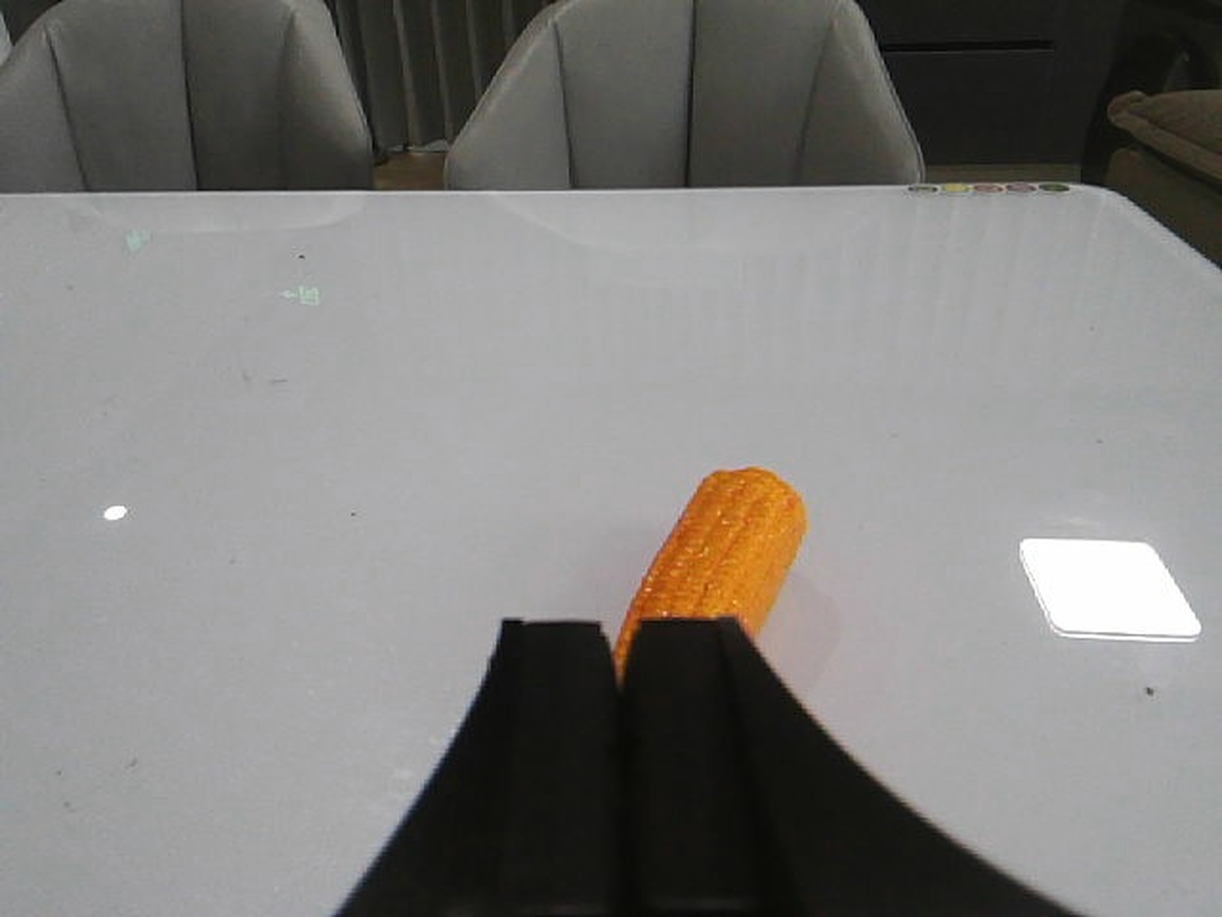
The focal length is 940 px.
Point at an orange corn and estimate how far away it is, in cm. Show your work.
Position in the image: (726, 547)
Edges: (656, 556), (770, 613)
Apparent size = √((770 − 656)² + (613 − 556)²) = 127 px
Physical size ≈ 4.6 cm
Distance = focal length × physical size / apparent size = 940 × 4.6 / 127 = 34.0 cm
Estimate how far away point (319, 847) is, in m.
0.286
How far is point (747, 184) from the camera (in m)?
1.001
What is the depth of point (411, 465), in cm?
46.9
